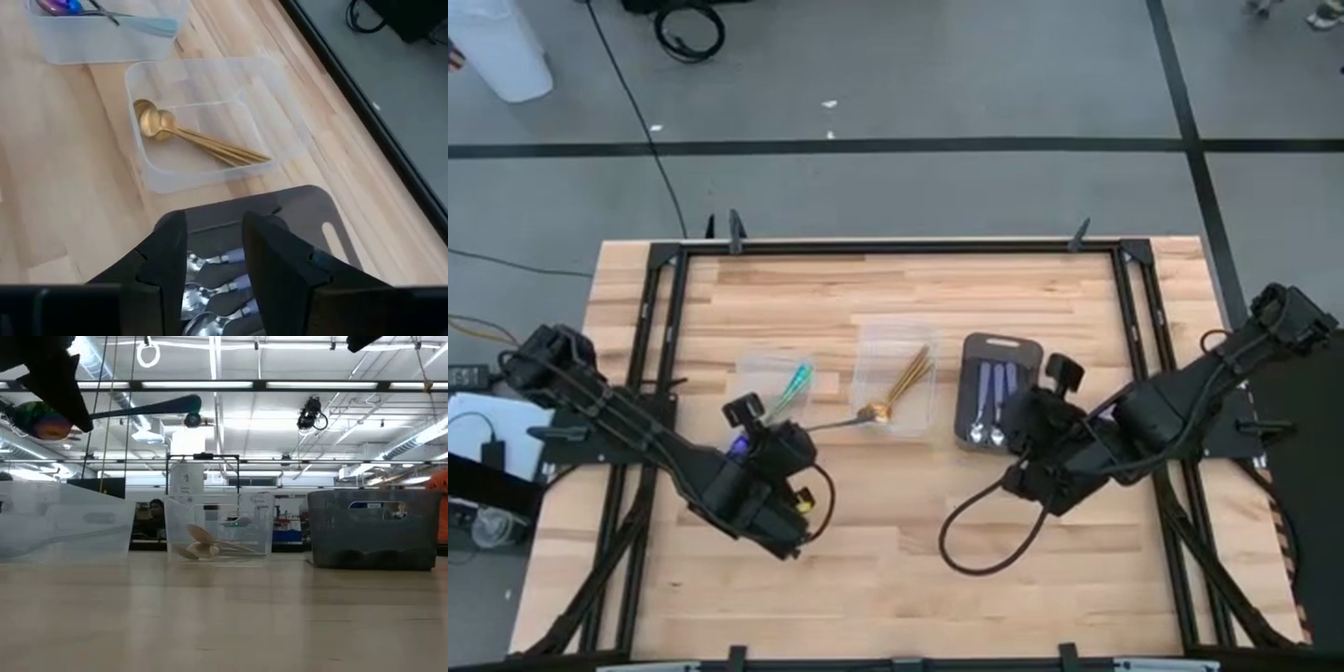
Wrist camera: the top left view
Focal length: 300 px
For the fingers to line up with the silver spoons at column 194, row 299, the hand should shift 0.6 centimetres left.
Along where the gripper points, the separation between its tips and the silver spoons at column 194, row 299 is 15.1 centimetres.
